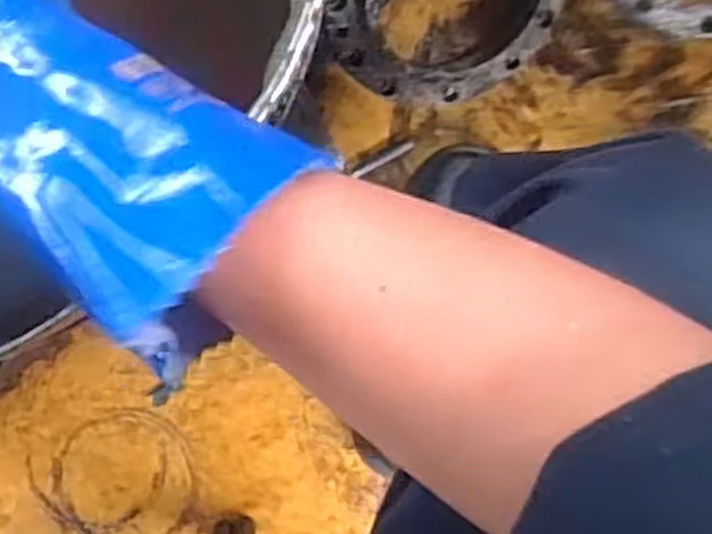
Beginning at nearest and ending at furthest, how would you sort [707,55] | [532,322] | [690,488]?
[690,488] < [532,322] < [707,55]

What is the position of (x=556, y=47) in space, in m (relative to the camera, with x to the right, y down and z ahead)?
(0.161, -0.185, 0.828)

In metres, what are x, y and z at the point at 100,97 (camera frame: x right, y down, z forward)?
(-0.075, -0.050, 0.264)

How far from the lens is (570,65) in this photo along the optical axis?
83.1 cm

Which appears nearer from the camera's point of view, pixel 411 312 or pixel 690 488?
pixel 690 488

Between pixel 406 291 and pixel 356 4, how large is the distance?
498 millimetres

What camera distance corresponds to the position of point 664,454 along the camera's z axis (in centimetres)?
22.7

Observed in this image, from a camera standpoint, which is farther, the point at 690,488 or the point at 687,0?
the point at 687,0

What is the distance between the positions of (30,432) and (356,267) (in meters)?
0.582

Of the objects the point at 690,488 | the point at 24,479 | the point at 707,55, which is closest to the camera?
the point at 690,488

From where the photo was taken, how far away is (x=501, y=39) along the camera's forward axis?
0.794 m

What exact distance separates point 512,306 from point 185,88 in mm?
115

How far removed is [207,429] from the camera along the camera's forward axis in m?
0.781

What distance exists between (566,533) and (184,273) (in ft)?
0.366

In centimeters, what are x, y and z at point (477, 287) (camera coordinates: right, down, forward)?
(3.0, 0.5, 25.9)

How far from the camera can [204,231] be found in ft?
0.821

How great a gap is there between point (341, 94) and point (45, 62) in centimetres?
55.3

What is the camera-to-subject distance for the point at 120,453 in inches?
30.11

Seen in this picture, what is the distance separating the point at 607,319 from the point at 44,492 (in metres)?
0.629

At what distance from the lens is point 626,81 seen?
833 mm

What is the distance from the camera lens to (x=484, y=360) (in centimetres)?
25.5

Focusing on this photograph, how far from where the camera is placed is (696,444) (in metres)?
0.225
